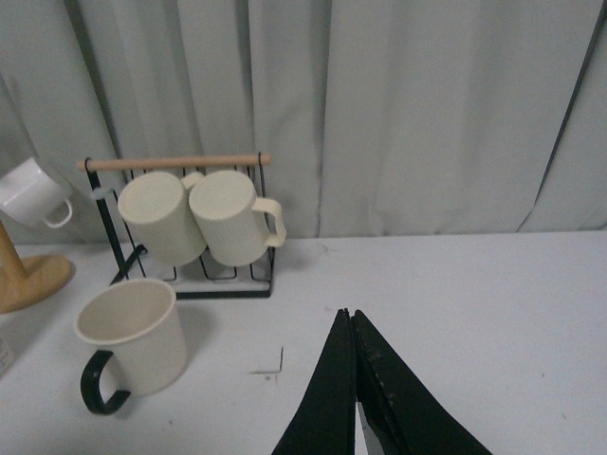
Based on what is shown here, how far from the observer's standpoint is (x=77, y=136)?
508 millimetres

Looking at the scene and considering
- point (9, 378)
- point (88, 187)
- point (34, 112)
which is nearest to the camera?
point (9, 378)

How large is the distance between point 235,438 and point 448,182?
438 mm

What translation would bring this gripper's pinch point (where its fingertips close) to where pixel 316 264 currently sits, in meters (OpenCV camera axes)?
(0.011, 0.027, 0.468)

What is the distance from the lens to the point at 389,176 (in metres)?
0.55

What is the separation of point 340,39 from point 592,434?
1.549 feet

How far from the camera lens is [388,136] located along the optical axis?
0.51 meters

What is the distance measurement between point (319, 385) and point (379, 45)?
45.5 centimetres

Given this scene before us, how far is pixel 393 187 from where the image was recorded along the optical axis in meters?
0.56

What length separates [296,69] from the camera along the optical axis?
465mm

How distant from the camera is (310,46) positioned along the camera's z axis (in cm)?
45.4

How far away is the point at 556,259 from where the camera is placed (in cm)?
56.4

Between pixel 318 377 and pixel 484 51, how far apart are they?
19.76 inches

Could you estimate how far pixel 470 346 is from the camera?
16.77 inches

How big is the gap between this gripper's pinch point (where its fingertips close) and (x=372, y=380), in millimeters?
29

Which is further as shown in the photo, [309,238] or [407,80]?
[309,238]

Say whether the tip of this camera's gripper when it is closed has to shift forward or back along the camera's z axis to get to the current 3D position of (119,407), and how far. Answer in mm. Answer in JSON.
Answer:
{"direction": "forward", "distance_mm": 248}

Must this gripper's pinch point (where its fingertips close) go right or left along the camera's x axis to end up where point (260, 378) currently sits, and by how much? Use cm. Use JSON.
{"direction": "left", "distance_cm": 5.4}

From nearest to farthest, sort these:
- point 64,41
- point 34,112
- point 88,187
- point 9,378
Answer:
point 9,378
point 64,41
point 34,112
point 88,187

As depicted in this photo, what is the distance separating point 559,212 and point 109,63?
69.0 centimetres

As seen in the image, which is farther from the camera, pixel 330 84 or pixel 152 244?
pixel 330 84

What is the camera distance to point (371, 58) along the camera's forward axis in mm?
450

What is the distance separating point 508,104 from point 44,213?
61.9 cm

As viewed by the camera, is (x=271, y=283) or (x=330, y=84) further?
(x=271, y=283)

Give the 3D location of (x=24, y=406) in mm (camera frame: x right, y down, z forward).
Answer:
(-279, 174, 374)

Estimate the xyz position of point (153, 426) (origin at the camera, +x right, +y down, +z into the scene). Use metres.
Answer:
(-0.141, 0.182, 0.351)

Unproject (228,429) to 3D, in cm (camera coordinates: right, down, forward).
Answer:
(-7.0, 18.3, 34.7)
